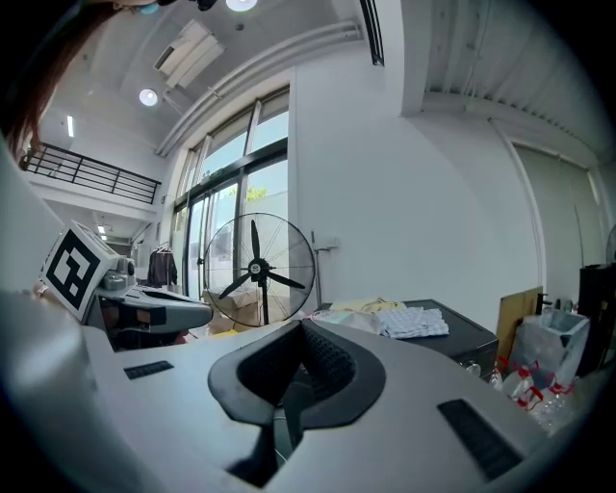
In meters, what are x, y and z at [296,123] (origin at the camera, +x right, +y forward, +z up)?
(-0.099, 1.304, 1.362)

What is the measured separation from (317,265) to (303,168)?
33.72 inches

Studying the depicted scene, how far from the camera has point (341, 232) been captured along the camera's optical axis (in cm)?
105.3

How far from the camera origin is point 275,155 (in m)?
1.702

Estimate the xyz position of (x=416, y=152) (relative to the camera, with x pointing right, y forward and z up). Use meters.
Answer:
(0.873, 0.868, 0.760)

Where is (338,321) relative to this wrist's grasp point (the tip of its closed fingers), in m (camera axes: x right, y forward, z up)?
(0.089, 0.239, -0.133)

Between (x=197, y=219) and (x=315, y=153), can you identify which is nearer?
(x=315, y=153)

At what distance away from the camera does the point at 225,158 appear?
2.247m

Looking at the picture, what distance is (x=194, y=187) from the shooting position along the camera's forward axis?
2.431m

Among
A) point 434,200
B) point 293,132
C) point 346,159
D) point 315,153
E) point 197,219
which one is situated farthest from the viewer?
point 197,219

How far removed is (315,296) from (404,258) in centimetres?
68.0

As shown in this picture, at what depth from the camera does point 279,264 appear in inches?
46.89

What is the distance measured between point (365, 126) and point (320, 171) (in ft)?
2.000

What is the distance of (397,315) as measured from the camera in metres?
0.424

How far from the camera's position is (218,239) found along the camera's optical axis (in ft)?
6.612

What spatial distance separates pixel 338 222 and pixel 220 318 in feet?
4.474

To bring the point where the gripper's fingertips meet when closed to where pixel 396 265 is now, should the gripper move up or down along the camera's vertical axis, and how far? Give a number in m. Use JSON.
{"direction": "down", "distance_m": 0.061}

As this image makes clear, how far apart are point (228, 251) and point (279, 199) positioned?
1.010 meters

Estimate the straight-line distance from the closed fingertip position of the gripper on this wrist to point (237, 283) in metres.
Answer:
0.929

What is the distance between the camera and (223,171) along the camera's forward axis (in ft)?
6.703

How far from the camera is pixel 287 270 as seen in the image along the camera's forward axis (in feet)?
3.778

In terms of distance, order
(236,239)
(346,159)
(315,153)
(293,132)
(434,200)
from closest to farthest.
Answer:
(434,200) → (346,159) → (315,153) → (293,132) → (236,239)

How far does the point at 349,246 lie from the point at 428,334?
0.771 metres

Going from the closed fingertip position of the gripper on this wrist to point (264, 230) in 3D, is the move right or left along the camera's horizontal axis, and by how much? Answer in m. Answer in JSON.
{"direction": "left", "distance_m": 0.313}

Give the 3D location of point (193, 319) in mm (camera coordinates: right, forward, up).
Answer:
(-123, 127, -78)

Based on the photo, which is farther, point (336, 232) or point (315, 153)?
point (315, 153)

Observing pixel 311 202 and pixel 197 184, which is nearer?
pixel 311 202
